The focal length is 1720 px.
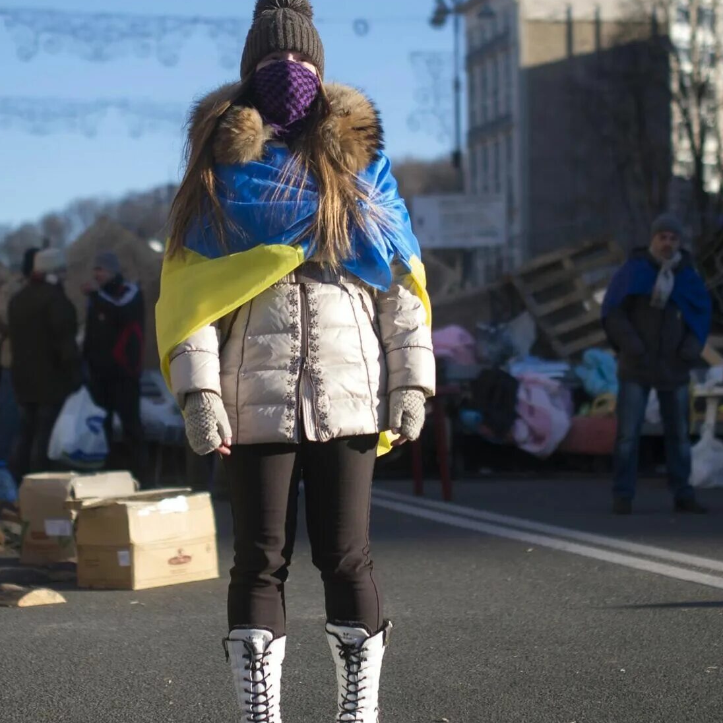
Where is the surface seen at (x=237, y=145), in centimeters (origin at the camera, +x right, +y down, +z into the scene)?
(-32, -55, 437)

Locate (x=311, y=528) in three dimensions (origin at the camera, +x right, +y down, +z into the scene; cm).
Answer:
(-13, 43, 443)

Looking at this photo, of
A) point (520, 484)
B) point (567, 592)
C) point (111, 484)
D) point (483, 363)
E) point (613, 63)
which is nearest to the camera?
point (567, 592)

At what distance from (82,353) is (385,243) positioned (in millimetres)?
10167

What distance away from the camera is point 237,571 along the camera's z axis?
4.45 meters

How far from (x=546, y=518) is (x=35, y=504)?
3.61 meters

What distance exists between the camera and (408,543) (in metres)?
9.72

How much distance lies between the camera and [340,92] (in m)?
4.54

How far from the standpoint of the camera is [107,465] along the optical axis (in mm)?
15080

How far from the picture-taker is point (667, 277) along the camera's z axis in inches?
459

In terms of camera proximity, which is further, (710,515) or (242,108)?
(710,515)

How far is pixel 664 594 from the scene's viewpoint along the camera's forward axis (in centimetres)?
726

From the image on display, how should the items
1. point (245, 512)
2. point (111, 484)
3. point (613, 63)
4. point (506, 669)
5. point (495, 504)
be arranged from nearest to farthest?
point (245, 512) → point (506, 669) → point (111, 484) → point (495, 504) → point (613, 63)

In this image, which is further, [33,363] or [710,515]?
[33,363]

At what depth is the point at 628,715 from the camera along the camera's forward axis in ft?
16.0

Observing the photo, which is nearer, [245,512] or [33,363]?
[245,512]

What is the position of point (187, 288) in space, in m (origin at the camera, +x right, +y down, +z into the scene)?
(-0.44, -0.19, 4.36)

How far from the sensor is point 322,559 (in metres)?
4.50

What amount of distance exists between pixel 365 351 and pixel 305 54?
814 millimetres

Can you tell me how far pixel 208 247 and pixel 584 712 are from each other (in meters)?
1.72

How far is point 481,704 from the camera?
5.08 meters

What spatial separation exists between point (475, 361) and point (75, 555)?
9.98 meters

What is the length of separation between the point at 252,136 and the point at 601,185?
72.5 metres
